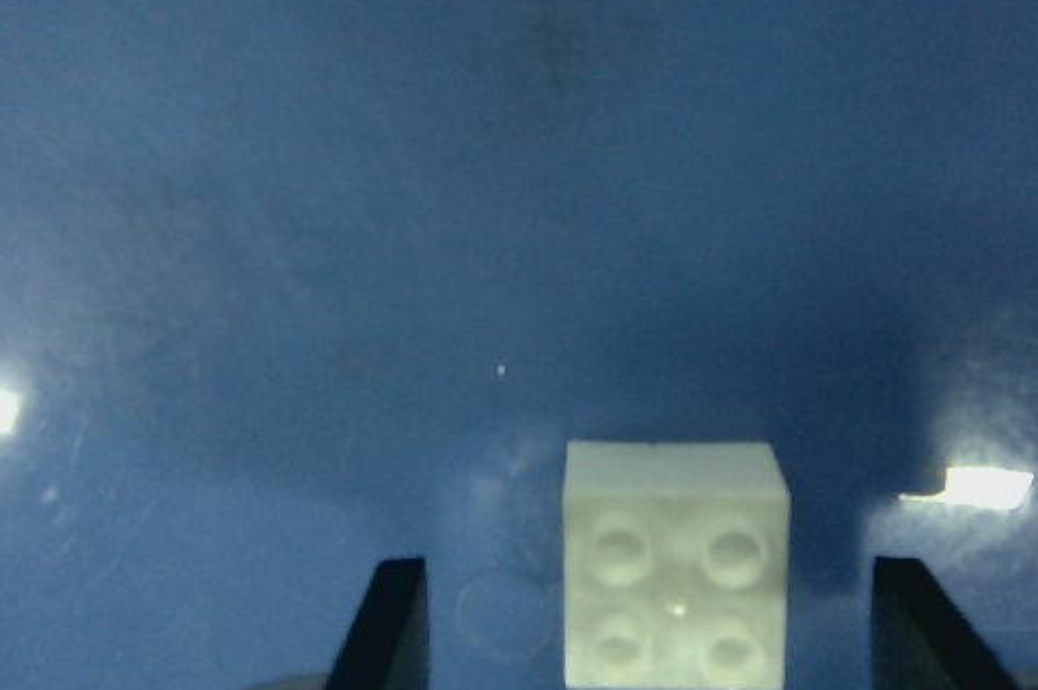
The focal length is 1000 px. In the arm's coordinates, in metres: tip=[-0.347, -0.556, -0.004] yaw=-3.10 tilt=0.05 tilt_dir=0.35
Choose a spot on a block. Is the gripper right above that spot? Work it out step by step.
Block: at (676, 527)
Where the gripper would land: (657, 593)
Gap right in the picture ≈ 0.003 m
Gap up in the picture ≈ 0.017 m
Picture right, in the arm's axes = (cos(yaw), sin(yaw)) = (cos(-3.10), sin(-3.10)) = (-0.999, -0.042)
Picture up, in the arm's axes = (-sin(yaw), cos(yaw)) = (0.042, -0.999)
Move = gap right × picture right + gap up × picture up = 0.003 × (-0.999, -0.042) + 0.017 × (0.042, -0.999) = (-0.002, -0.017) m
New position = tip + move = (-0.347, -0.556) + (-0.002, -0.017) = (-0.349, -0.573) m
Distance to move = √((-0.002)² + (-0.017)²) = 0.017 m
Lined up (within 0.02 m)? 0.017 < 0.02, so yes
